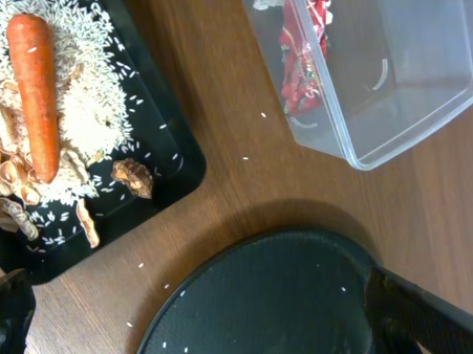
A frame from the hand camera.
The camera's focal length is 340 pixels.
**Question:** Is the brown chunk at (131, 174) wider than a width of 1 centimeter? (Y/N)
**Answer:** Y

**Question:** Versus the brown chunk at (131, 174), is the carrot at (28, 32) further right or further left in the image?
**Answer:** left

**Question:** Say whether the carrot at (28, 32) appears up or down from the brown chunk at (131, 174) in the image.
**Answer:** up

